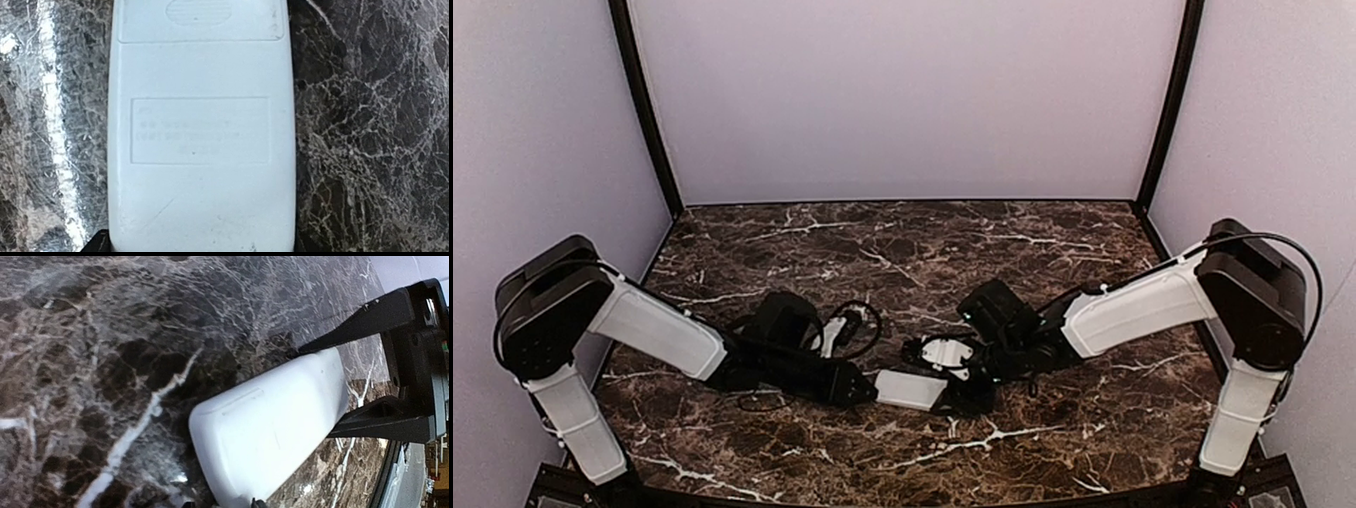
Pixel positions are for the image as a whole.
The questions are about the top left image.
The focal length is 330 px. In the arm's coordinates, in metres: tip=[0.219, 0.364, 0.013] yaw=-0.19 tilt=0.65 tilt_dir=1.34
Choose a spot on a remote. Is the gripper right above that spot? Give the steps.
Remote: pixel (200, 140)
Spot straight below the gripper: (203, 248)
Offset right in the image: about -0.002 m
Offset up in the image: about 0.034 m
Image right, in the arm's axes = (cos(yaw), sin(yaw)) = (cos(-0.19), sin(-0.19)) = (0.982, -0.189)
Image up, in the arm's axes = (-sin(yaw), cos(yaw)) = (0.189, 0.982)
Move = offset right * image right + offset up * image up = -0.002 * (0.982, -0.189) + 0.034 * (0.189, 0.982) = (0.004, 0.034) m
Goal = tip + move = (0.219, 0.364) + (0.004, 0.034) = (0.223, 0.398) m
Length of the move = sqrt(0.004^2 + 0.034^2) = 0.034 m
Lined up (within 0.02 m)? 0.034 >= 0.02, so no
